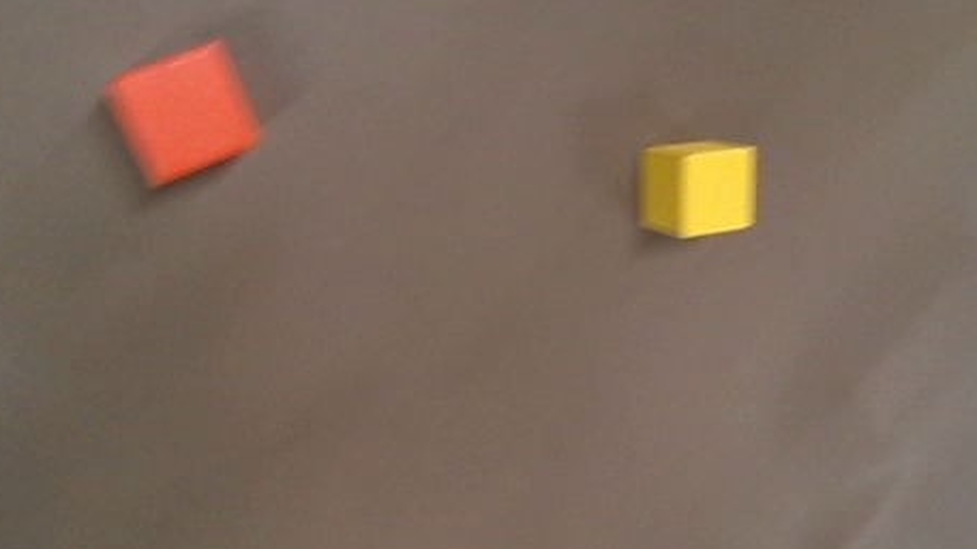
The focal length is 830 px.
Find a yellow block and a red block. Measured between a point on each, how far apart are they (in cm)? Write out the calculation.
Yellow block: pixel (699, 185), depth ≈ 49.7 cm
Red block: pixel (178, 108), depth ≈ 37.8 cm
Offset in the image plane ≈ 26.9 cm
Depth offset = 49.7 − 37.8 = 11.9 cm
Distance = √(offset in the image plane² + depth offset²) = √(26.9² + 11.9²) = 29.4 cm
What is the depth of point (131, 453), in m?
0.448
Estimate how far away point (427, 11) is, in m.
0.459
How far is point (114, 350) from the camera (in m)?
0.434
